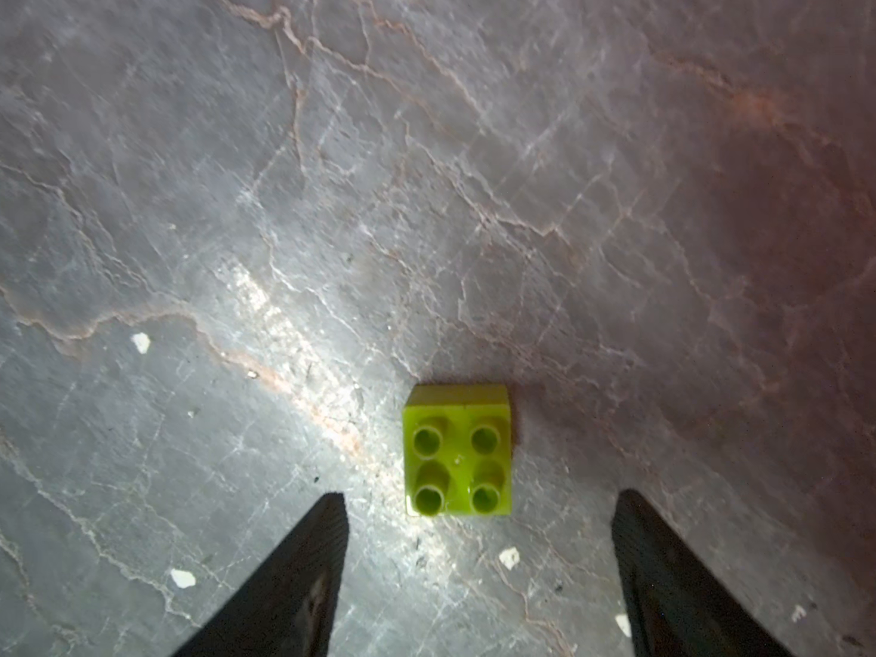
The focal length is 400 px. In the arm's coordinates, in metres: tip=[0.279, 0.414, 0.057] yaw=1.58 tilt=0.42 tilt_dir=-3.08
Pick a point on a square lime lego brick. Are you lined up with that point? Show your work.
Square lime lego brick: pixel (456, 419)
Going straight down, the gripper lands at: (480, 477)
Error right in the image ≈ -0.007 m
Error up in the image ≈ 0.014 m
Image right, in the arm's axes = (cos(yaw), sin(yaw)) = (cos(1.58), sin(1.58)) = (-0.009, 1.000)
Image up, in the arm's axes = (-sin(yaw), cos(yaw)) = (-1.000, -0.009)
Move = error right × image right + error up × image up = -0.007 × (-0.009, 1.000) + 0.014 × (-1.000, -0.009) = (-0.014, -0.007) m
New position = tip + move = (0.279, 0.414) + (-0.014, -0.007) = (0.265, 0.407) m
Distance to move = √((-0.014)² + (-0.007)²) = 0.016 m
Lined up (within 0.02 m)? 0.016 < 0.02, so yes
